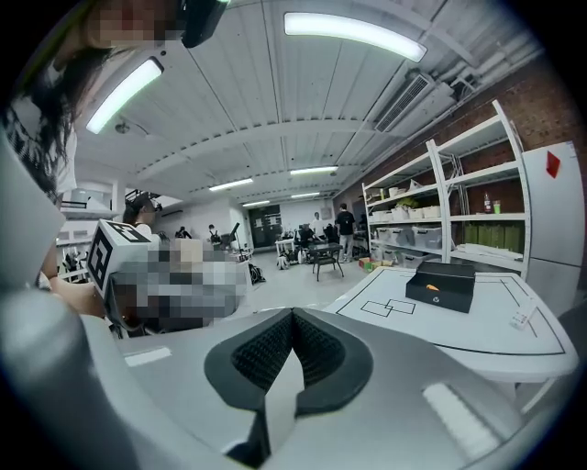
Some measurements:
deeper object, the point at (x=297, y=303) vs the point at (x=367, y=252) = the point at (x=367, y=252)
deeper object, the point at (x=225, y=208) vs the point at (x=329, y=154) = the point at (x=225, y=208)
deeper object, the point at (x=308, y=147) vs the point at (x=220, y=197) = the point at (x=220, y=197)
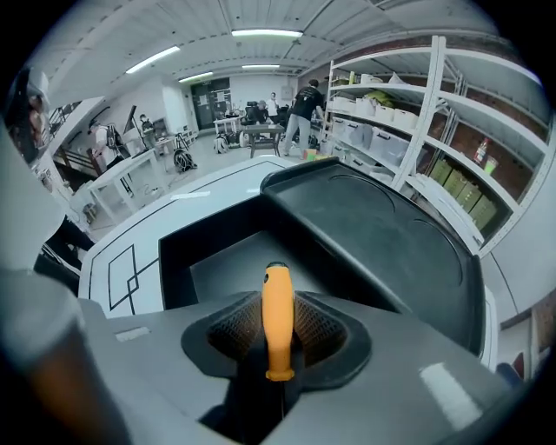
deeper object, the point at (x=368, y=207) vs the point at (x=195, y=141) = the point at (x=195, y=141)
deeper object, the point at (x=175, y=161) vs the point at (x=154, y=223) = the point at (x=175, y=161)
deeper object, the point at (x=288, y=189) vs the point at (x=185, y=181) = the point at (x=185, y=181)
